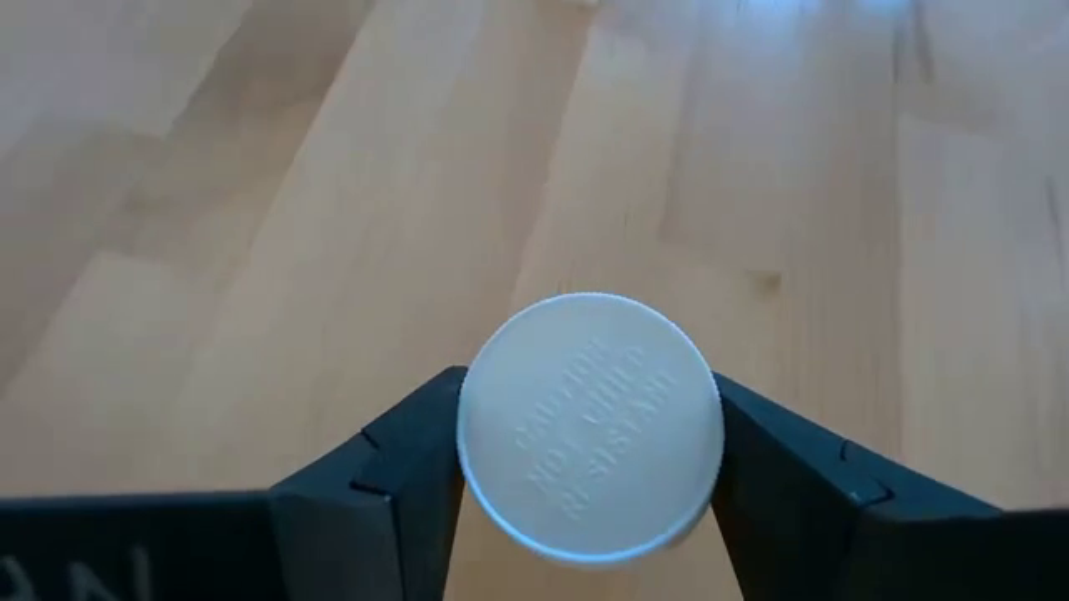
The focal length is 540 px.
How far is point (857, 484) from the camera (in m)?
0.062
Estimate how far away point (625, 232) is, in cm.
20.4
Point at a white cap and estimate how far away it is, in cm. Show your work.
Location: (592, 418)
Endpoints: (590, 292), (590, 565)
Size in pixels = 565 - 292 = 273 px
True size ≈ 4.6 cm
Depth = focal length * true size / size in pixels = 540 * 4.6 / 273 = 9.1 cm
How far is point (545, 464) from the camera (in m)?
0.090
